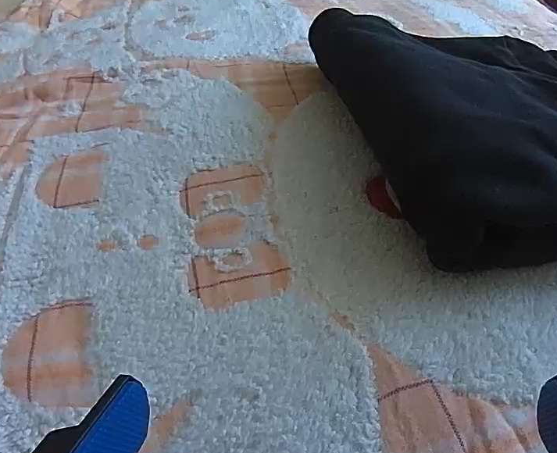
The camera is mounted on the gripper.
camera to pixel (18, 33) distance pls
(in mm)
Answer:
454mm
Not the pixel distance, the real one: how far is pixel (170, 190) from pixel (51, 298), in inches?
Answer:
4in
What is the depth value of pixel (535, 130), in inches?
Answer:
9in
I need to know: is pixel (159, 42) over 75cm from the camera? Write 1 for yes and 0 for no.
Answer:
0
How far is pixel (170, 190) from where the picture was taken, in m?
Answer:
0.27m
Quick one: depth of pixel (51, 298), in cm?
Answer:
21cm
